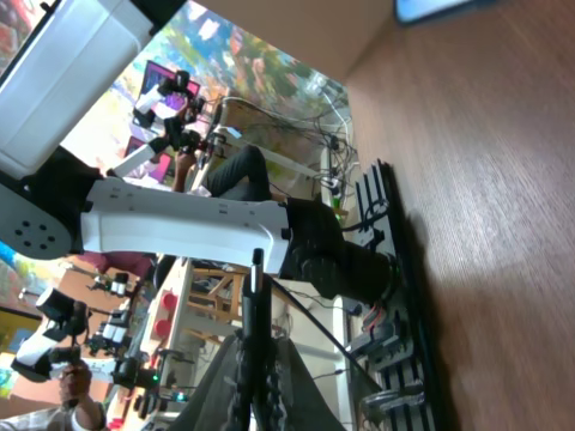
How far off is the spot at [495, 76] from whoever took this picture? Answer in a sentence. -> I'd say 0.46 m.
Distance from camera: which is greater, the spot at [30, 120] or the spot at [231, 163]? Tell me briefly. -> The spot at [231, 163], I'd say.
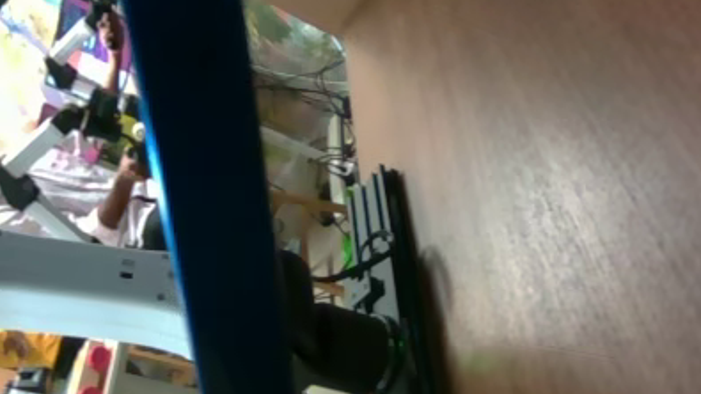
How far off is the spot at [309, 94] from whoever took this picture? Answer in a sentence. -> I'd say 2.75 m.
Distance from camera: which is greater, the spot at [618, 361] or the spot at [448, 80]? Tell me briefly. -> The spot at [448, 80], I'd say.
